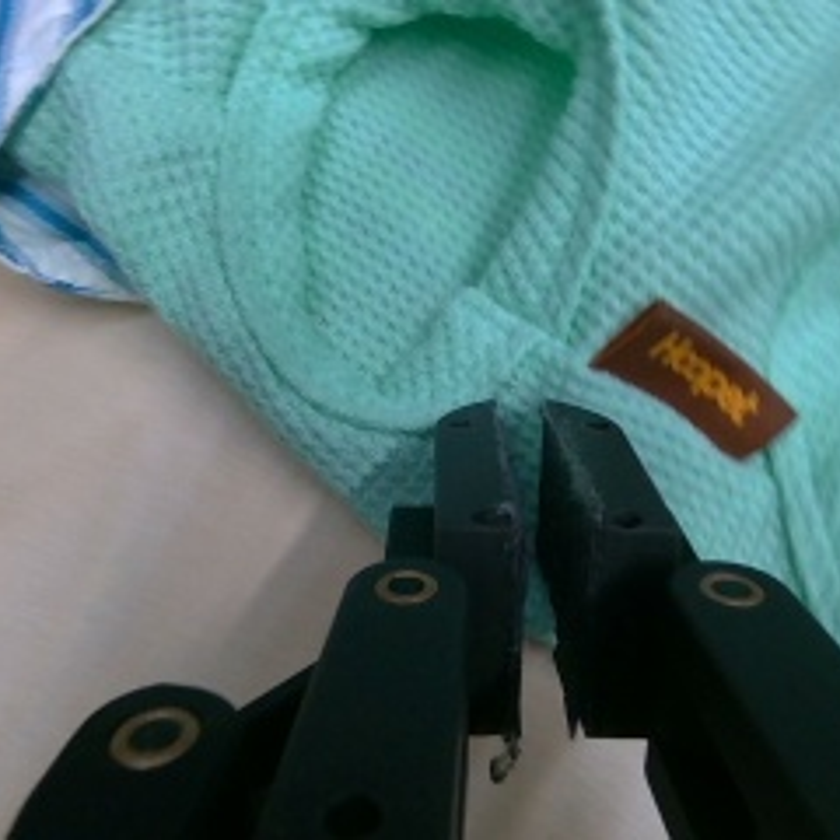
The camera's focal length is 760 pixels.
- How long is the brown sewn-on label, as best you can tell?
- 25 mm
- Not the length, the width: how wide is the brown sewn-on label?
- 11 mm
- distance from the mint green cloth @ column 397, row 187 to the brown sewn-on label @ column 670, row 358?
- 47 mm
